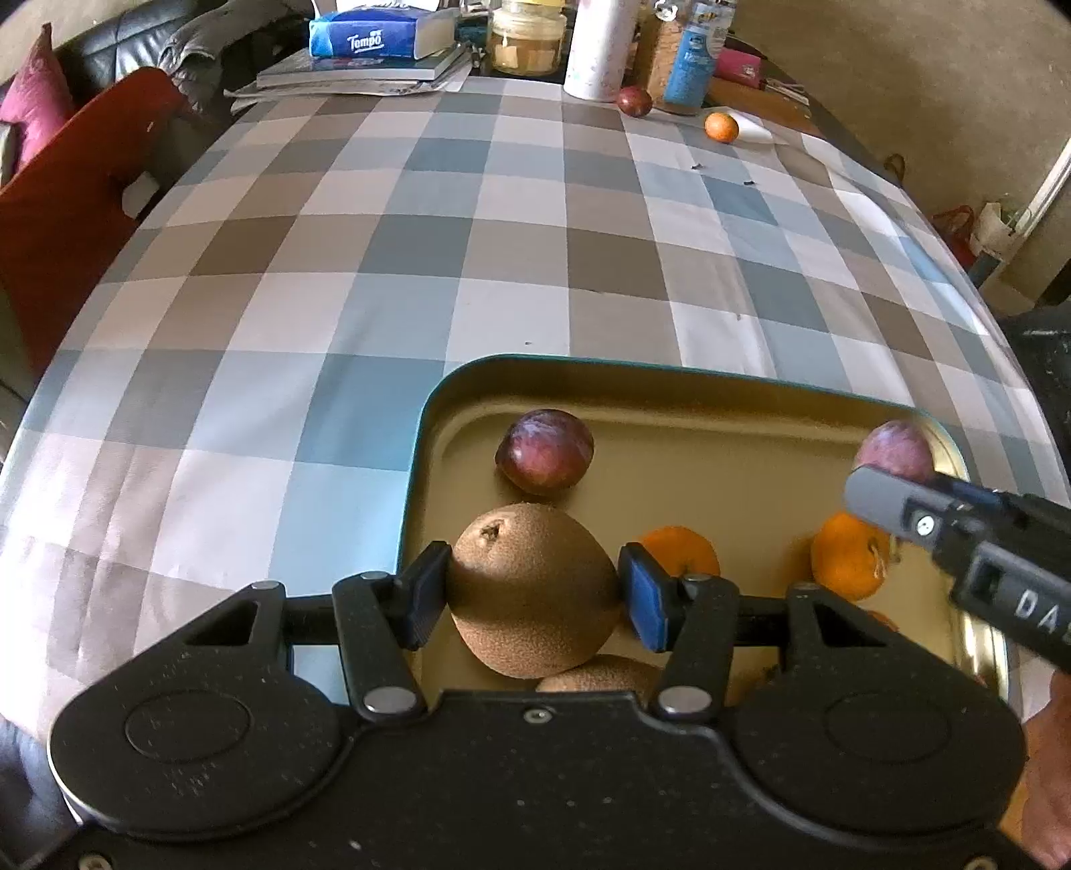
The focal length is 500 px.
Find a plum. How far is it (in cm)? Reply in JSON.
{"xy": [548, 448], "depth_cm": 19.8}
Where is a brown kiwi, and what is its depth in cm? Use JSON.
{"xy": [533, 596], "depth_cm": 12.6}
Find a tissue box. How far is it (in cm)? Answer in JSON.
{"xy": [388, 31], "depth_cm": 42.5}
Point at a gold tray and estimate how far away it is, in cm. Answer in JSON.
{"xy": [737, 460], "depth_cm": 24.3}
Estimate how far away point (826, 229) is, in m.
0.401
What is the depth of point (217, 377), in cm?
23.1
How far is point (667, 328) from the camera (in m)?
0.288
